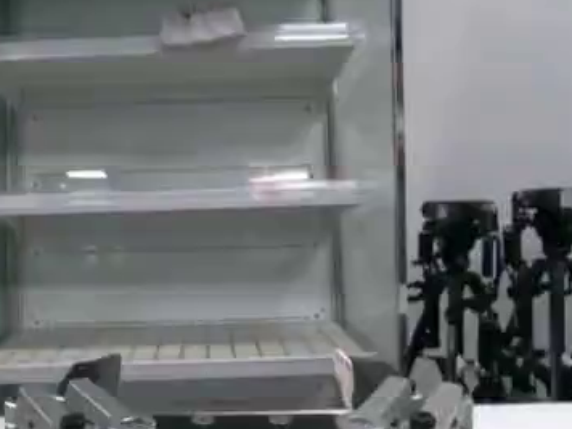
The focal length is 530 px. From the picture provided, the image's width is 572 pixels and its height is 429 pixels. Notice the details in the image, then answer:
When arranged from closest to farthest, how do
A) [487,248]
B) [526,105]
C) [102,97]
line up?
[487,248] → [102,97] → [526,105]

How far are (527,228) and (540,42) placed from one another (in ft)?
2.44

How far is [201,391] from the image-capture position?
1.40 meters

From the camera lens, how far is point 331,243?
1.52m

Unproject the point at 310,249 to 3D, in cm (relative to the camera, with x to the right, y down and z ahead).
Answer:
(6.2, 10.0, 152.0)

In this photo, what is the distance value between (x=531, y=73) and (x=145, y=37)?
1314 mm

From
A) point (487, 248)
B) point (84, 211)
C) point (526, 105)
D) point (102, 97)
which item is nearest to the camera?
point (84, 211)

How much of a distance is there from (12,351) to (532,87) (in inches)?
69.24

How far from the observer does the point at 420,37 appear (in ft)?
5.93

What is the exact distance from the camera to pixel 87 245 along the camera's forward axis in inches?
55.93

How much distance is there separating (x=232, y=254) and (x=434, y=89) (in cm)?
86.7

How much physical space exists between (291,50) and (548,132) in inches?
41.93

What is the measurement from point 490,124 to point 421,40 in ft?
1.15

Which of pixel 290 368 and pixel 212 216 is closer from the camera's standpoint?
pixel 290 368

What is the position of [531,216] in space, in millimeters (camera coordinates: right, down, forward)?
(602, 7, 1441)

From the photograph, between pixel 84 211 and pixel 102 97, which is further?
pixel 102 97

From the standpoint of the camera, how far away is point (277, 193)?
1.13 metres

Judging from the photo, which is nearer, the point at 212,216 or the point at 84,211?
the point at 84,211

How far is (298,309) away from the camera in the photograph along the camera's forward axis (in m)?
1.51

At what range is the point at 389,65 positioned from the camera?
3.552ft

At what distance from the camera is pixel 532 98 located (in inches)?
73.78

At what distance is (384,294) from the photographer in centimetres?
113.0

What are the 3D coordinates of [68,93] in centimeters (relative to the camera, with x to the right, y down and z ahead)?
(-60.1, -33.4, 140.1)
